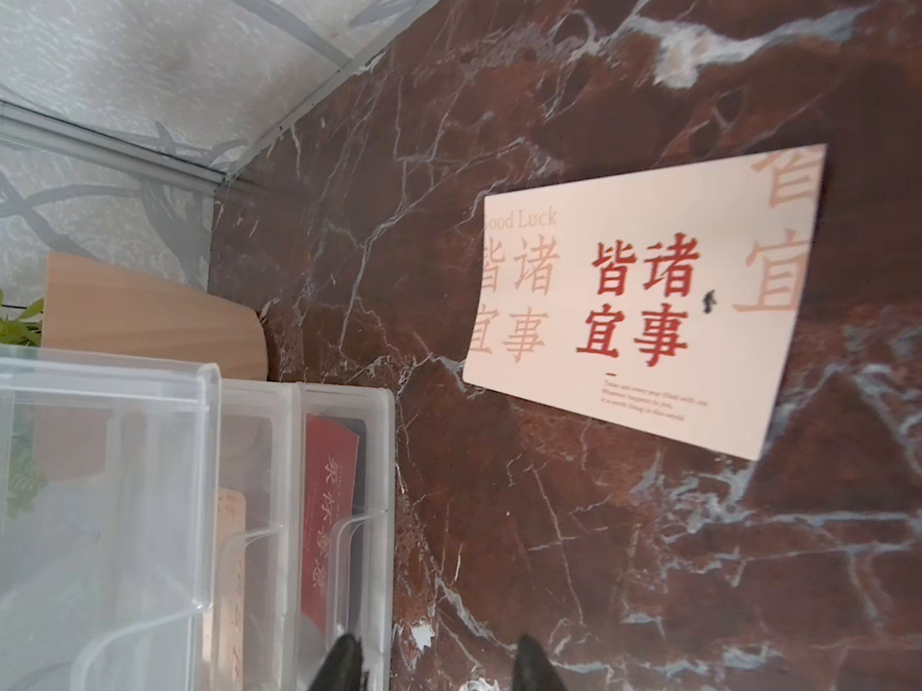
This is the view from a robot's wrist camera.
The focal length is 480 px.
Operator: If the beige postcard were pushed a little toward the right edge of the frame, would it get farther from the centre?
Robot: Yes
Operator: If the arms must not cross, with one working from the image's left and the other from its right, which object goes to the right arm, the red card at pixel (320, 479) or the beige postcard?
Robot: The beige postcard
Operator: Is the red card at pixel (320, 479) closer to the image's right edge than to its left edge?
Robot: No
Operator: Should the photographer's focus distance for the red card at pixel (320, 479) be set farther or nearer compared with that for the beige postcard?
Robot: Farther
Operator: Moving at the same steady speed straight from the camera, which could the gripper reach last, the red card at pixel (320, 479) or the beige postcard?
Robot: The red card
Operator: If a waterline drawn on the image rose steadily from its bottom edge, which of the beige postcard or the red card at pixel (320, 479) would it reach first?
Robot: The red card
